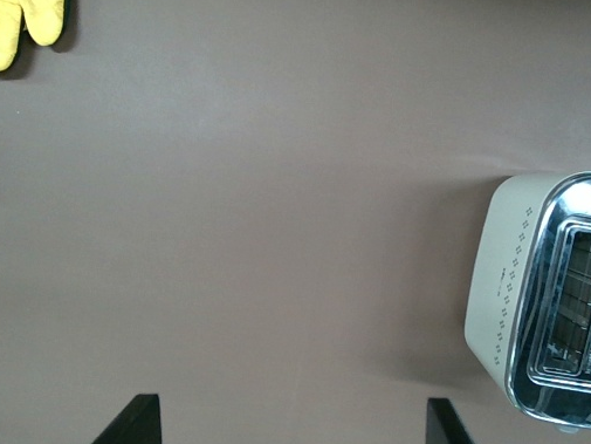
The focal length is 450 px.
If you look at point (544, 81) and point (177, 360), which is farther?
point (177, 360)

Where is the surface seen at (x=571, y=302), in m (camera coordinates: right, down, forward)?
(0.283, 0.083, 0.440)

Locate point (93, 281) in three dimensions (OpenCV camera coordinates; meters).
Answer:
(-0.280, 0.084, 0.644)

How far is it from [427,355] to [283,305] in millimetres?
211

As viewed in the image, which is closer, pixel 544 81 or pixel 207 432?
pixel 544 81

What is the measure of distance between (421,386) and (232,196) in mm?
370

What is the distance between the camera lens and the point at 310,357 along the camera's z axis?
24.56 inches

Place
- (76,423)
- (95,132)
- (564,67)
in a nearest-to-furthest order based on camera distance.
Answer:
(564,67), (95,132), (76,423)

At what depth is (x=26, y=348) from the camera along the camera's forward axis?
66.3 centimetres

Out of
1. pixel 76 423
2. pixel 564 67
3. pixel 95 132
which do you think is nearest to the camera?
pixel 564 67

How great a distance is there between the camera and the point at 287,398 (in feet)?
2.075

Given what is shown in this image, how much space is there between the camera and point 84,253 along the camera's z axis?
2.104 ft

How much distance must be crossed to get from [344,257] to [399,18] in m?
0.313

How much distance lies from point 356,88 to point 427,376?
0.401m

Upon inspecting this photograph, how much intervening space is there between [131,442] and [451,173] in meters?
0.534

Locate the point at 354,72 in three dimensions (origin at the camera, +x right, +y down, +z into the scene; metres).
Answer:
(0.076, -0.191, 0.584)

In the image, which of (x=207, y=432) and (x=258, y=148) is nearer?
(x=258, y=148)

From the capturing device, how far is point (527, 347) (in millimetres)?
419

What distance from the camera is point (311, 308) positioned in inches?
24.31

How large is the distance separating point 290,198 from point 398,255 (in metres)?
0.163

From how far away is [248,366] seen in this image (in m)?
0.634

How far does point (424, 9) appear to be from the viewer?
1.865 feet

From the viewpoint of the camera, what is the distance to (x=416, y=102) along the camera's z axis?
579 mm
